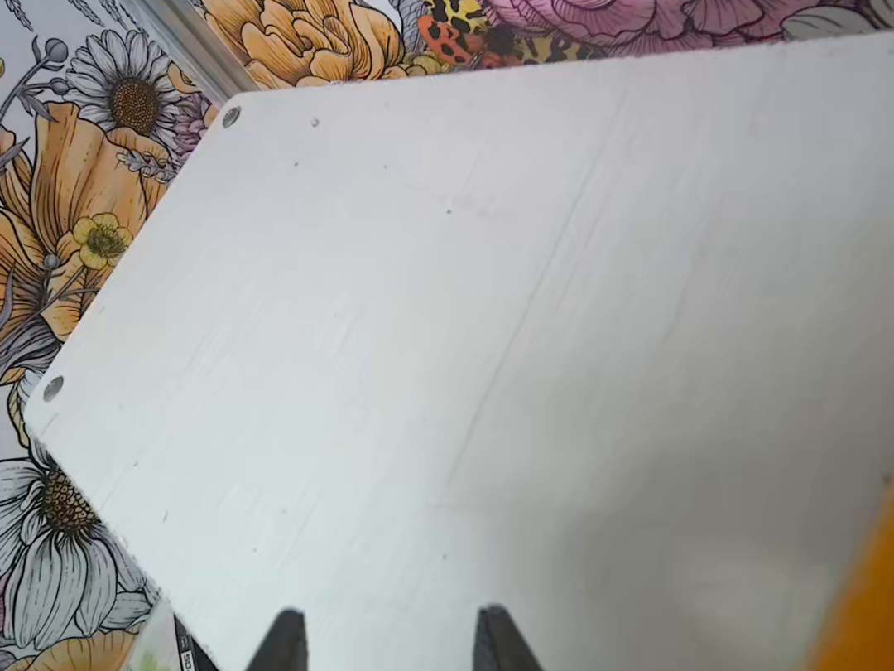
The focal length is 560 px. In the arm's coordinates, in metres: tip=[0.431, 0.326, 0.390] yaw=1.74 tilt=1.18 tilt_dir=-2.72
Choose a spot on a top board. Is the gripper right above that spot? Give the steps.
Top board: at (533, 337)
Going straight down, the gripper lands at: (458, 660)
Error right in the image ≈ 0.028 m
Error up in the image ≈ 0.065 m
Image right, in the arm's axes = (cos(yaw), sin(yaw)) = (cos(1.74), sin(1.74)) = (-0.168, 0.986)
Image up, in the arm's axes = (-sin(yaw), cos(yaw)) = (-0.986, -0.168)
Move = error right × image right + error up × image up = 0.028 × (-0.168, 0.986) + 0.065 × (-0.986, -0.168) = (-0.069, 0.017) m
Target = tip + move = (0.431, 0.326) + (-0.069, 0.017) = (0.362, 0.343) m
Length of the move = √((-0.069)² + 0.017²) = 0.071 m
Lined up (within 0.02 m)? 0.071 ≥ 0.02, so no
